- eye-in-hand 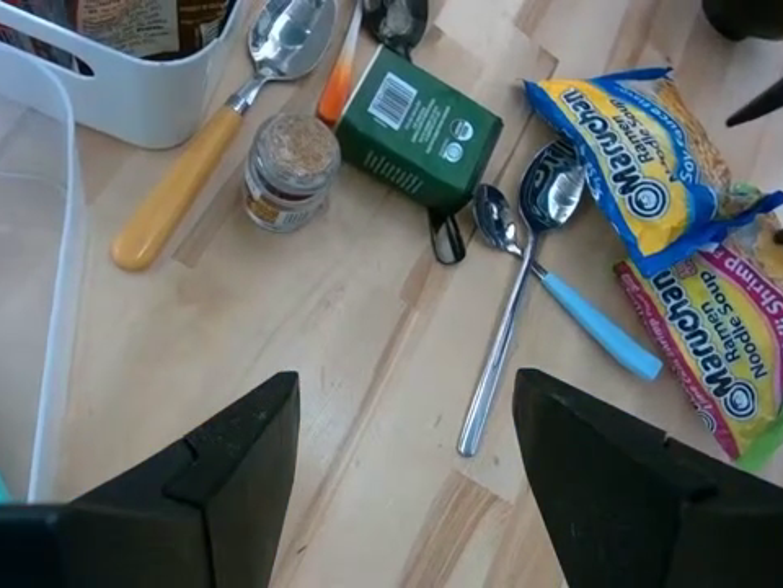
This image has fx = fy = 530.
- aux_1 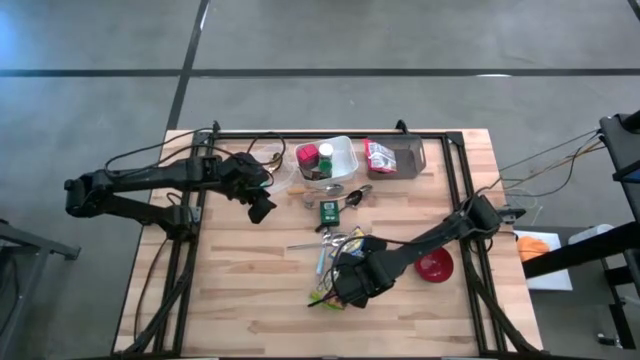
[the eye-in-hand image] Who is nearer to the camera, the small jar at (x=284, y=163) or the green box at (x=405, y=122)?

small jar

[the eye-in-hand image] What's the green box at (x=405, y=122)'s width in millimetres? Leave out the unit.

80

